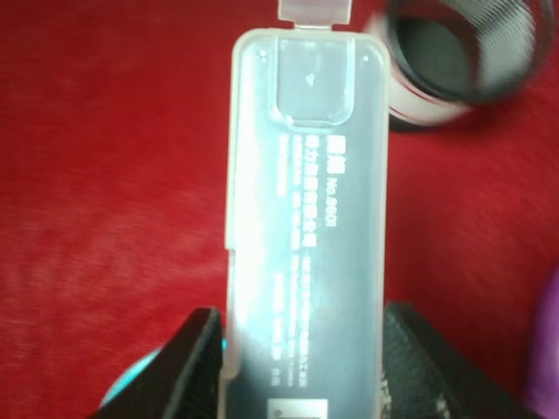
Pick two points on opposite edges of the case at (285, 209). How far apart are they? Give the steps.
Physical size ≈ 3.6 cm
Endpoints: (227, 208), (385, 212)
Size in pixels = √((385 - 227)² + (212 - 208)²) = 158 px
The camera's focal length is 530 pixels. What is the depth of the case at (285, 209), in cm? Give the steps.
Distance = focal length · physical size / size in pixels = 530 · 3.6 / 158 = 12.1 cm
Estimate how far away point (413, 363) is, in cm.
9.7
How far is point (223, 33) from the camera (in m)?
0.314
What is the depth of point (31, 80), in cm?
30.0
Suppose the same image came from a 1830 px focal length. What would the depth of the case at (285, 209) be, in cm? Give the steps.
Distance = focal length · physical size / size in pixels = 1830 · 3.6 / 158 = 41.7 cm
